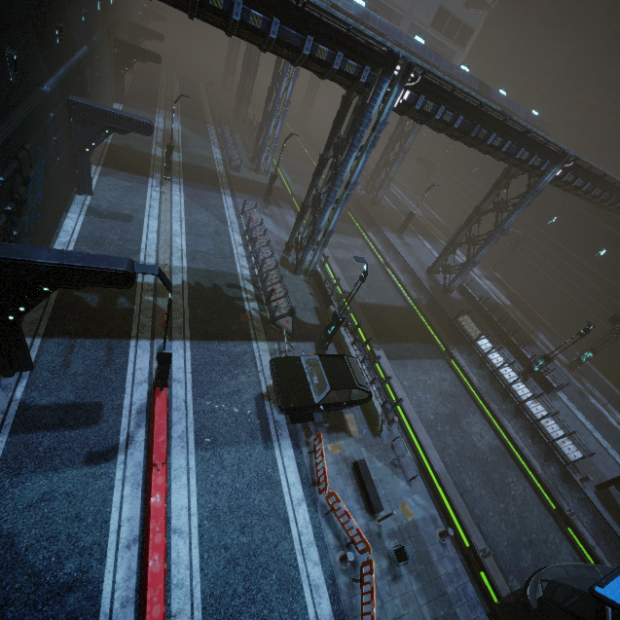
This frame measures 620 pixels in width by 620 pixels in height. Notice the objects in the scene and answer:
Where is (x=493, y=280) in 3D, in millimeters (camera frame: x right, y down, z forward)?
(19807, -3157, 33492)

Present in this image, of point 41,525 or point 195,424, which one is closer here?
point 41,525

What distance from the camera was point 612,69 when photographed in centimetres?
3922

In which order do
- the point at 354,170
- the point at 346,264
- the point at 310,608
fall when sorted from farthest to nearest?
the point at 346,264
the point at 354,170
the point at 310,608

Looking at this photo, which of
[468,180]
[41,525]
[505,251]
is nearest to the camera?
[41,525]

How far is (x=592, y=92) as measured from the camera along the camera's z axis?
134 ft

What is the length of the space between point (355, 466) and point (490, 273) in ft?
101

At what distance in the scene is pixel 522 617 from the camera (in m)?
9.94

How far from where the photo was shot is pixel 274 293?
16533mm

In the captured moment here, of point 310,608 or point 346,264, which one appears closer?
point 310,608

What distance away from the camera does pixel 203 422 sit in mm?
11327

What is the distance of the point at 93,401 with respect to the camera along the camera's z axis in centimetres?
1047

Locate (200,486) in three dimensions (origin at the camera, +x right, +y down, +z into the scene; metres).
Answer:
(-3.46, 5.59, 9.90)

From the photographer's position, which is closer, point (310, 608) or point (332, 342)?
point (310, 608)

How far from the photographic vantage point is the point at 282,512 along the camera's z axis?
1023cm

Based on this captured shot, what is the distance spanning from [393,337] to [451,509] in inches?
407

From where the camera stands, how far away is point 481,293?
29689 millimetres

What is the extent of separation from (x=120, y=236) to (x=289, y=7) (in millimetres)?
12880

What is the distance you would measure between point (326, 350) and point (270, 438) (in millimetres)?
5770

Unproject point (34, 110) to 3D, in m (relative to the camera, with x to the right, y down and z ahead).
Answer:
(-9.75, -7.07, 11.03)

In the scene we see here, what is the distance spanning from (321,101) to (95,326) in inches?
3372

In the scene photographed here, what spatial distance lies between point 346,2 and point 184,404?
2888 cm

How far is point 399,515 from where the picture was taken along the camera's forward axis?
38.1 ft
